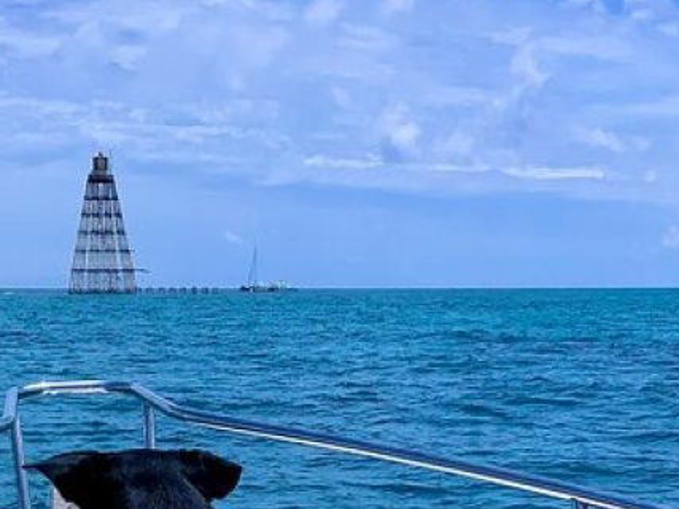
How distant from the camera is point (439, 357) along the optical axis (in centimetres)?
3917

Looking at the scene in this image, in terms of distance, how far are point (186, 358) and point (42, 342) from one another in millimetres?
12693

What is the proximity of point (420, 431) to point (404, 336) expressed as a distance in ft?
113

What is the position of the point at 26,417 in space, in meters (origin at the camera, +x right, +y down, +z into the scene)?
(-4.26, 2.22, 17.56)

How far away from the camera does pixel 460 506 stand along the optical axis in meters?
11.5

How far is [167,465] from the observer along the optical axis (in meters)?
3.14

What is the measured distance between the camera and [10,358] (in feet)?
127

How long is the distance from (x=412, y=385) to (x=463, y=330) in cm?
3357

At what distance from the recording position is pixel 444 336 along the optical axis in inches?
2135

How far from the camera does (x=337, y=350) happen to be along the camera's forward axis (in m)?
42.7

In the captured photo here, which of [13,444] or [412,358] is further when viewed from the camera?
[412,358]

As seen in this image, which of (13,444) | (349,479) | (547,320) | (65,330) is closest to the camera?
(13,444)

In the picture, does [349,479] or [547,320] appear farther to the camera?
[547,320]

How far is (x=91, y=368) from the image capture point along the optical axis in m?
37.0

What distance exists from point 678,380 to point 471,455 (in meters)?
14.8

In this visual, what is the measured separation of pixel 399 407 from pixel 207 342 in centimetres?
2751

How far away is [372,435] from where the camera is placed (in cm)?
1921

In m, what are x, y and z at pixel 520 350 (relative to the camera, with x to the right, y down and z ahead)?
(6.09, 3.24, 43.44)

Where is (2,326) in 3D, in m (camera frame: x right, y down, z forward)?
(-16.89, 3.63, 64.89)

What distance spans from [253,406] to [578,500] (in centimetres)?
2064

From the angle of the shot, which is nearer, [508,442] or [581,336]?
[508,442]

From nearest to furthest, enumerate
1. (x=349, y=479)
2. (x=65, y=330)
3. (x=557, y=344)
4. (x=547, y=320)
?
(x=349, y=479)
(x=557, y=344)
(x=65, y=330)
(x=547, y=320)

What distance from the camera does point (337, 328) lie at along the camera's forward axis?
62.8 metres
